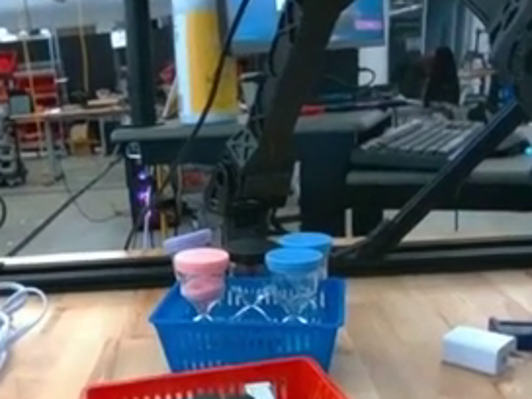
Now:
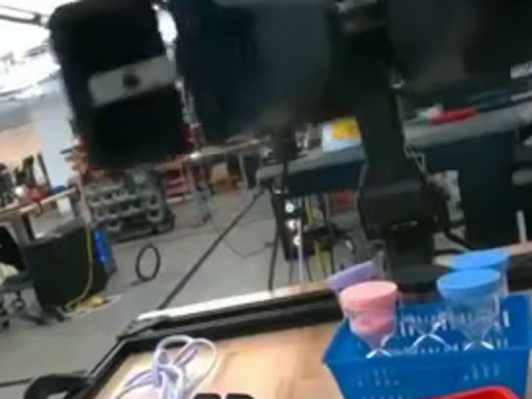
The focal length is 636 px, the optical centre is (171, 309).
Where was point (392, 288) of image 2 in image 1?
[224, 256]
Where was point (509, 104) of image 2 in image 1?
[353, 109]
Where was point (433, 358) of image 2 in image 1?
[253, 328]
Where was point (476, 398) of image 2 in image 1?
[285, 365]
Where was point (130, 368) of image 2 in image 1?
out of view
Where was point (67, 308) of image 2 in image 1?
out of view
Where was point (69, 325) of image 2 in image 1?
out of view
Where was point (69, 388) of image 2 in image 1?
out of view
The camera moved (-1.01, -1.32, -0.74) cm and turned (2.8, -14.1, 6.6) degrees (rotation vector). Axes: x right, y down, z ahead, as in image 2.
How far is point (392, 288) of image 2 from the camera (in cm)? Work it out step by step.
Match in image 1: (224, 256)
Lens distortion: small
Corrected for the turn = (224, 256) rotated by (-2.8, 14.1, -6.6) degrees = (382, 270)
Shift in y = 270 - 288 = -18 px
Pixels from centre = 270 - 309 = -39 px
Depth = (focal length * move down - pixels from centre * move ahead) / shift = (636 * (-1.32) - (-39) * (-0.74)) / (-18) = (-839.52 - 28.86) / (-18) = -868.38 / (-18) = 48.2 cm
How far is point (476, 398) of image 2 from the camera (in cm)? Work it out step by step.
Match in image 1: (285, 365)
Lens distortion: small
Corrected for the turn = (285, 365) rotated by (-2.8, 14.1, -6.6) degrees = (467, 378)
Shift in y = 378 - 398 = -20 px
Pixels from centre = 378 - 309 = 69 px
Depth = (focal length * move down - pixels from centre * move ahead) / shift = (636 * (-1.32) - 69 * (-0.74)) / (-20) = (-839.52 - (-51.06)) / (-20) = -788.46 / (-20) = 39.4 cm
